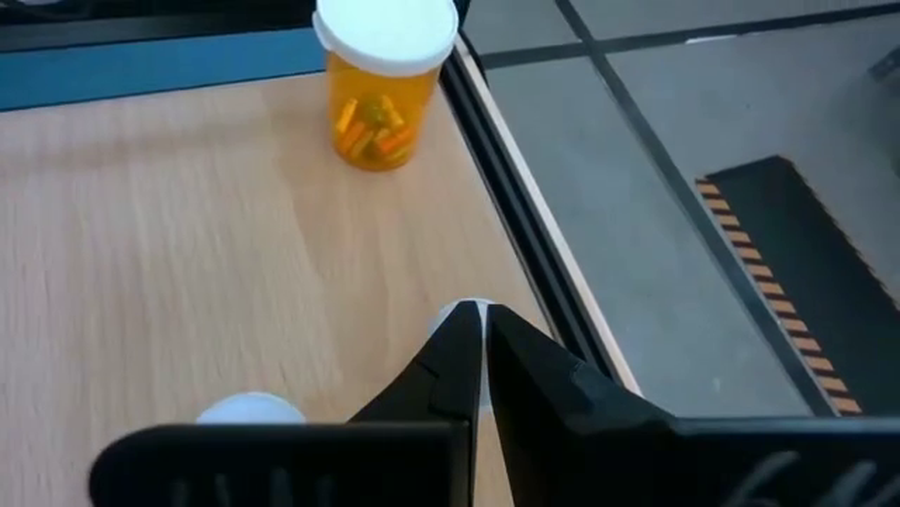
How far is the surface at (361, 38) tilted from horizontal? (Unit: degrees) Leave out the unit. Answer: 4
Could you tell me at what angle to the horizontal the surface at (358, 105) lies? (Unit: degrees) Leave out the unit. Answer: 83
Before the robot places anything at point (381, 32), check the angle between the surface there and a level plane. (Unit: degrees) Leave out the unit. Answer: 2
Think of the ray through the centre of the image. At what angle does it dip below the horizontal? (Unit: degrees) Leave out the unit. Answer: 63
